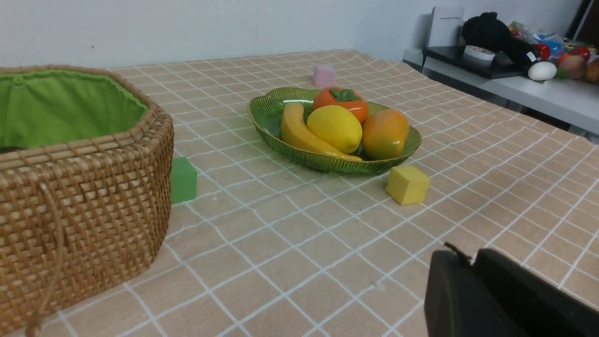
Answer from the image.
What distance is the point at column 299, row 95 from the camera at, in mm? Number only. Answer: 688
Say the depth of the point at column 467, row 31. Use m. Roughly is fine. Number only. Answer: 1.41
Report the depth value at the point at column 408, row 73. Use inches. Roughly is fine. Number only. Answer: 41
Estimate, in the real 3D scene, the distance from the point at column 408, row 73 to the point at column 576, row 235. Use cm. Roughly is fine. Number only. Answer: 62
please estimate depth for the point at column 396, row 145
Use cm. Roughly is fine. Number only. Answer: 55
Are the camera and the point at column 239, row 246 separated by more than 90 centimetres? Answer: No
